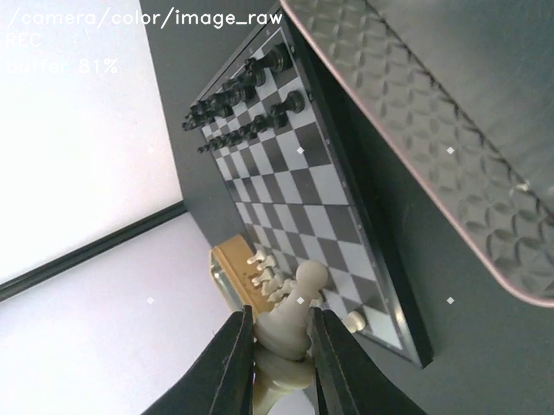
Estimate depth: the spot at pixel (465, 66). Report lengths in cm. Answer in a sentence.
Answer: Along the camera's viewing axis, the spot at pixel (465, 66) is 14.3 centimeters out.
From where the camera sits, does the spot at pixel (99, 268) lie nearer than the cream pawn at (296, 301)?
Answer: No
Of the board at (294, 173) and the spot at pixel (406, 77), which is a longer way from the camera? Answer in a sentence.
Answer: Between the board at (294, 173) and the spot at pixel (406, 77), the more distant from the lens is the board at (294, 173).
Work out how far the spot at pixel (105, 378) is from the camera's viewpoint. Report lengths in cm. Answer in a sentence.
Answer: From the viewpoint of this photo, the spot at pixel (105, 378) is 78.1 centimeters away.
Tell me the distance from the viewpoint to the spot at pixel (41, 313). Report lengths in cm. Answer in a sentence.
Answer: The z-distance from the camera to the spot at pixel (41, 313) is 83.8 centimeters.
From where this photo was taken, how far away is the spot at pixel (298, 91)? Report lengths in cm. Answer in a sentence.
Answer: The picture puts the spot at pixel (298, 91) at a depth of 23.0 centimeters.
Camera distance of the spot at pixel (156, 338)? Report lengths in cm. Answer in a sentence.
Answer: The spot at pixel (156, 338) appears at a camera distance of 83.6 centimeters.
